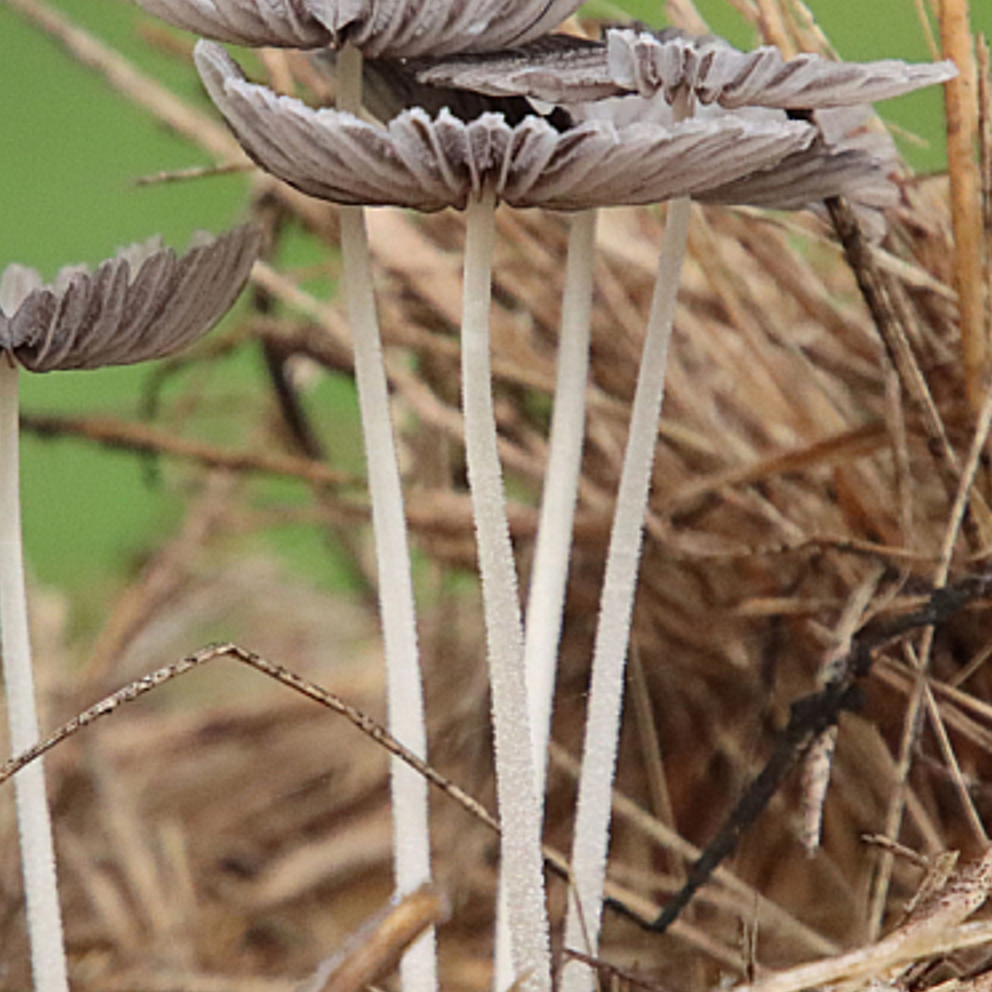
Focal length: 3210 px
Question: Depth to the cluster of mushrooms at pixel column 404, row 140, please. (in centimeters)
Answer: 17 cm

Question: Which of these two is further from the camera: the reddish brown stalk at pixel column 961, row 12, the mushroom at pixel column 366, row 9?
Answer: The reddish brown stalk

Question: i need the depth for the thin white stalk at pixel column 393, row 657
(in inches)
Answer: 8 in

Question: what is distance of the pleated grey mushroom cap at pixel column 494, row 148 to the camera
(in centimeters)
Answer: 18 cm

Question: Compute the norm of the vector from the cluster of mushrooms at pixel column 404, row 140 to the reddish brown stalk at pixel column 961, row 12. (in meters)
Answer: 0.05 m

